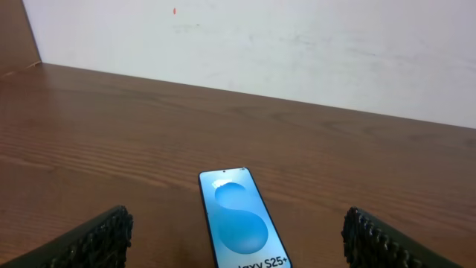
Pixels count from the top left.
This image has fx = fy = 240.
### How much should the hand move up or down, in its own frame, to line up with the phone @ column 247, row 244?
14.4 cm down

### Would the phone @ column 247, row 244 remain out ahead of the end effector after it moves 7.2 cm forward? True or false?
true

